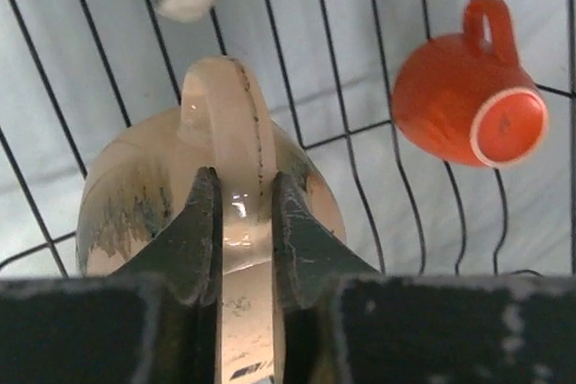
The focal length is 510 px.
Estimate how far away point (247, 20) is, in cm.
25.8
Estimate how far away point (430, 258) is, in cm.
33.9
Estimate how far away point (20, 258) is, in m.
0.264
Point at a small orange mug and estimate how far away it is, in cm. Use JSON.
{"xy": [470, 111], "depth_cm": 21.9}
